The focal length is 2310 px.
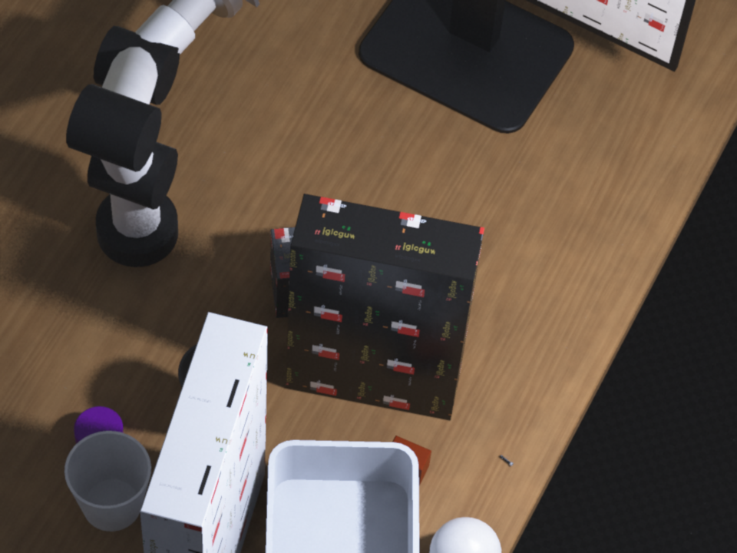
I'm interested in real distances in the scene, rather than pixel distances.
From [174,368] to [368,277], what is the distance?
0.333 metres

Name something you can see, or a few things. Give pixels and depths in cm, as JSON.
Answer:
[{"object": "box", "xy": [212, 446], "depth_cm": 210.3}]

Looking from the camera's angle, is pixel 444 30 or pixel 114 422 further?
pixel 444 30

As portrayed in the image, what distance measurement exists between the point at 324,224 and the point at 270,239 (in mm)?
343

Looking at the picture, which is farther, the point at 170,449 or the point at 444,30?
the point at 444,30

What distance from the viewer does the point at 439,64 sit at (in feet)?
8.911

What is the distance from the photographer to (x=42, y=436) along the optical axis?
2453 millimetres

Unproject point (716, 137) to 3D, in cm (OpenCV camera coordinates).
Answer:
(40.7, -16.2, 269.2)

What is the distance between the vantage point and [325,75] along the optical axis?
2.712 metres

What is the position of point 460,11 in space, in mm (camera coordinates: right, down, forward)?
(107, -309, 2697)

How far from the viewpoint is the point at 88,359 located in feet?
8.213

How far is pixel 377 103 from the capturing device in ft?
8.843

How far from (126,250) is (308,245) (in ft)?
1.182

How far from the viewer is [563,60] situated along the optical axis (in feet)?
8.947

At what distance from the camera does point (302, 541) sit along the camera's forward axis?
7.879 ft

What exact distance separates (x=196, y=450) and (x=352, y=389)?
0.393 meters

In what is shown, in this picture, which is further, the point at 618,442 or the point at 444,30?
the point at 618,442

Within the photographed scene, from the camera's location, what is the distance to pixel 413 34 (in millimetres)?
2737
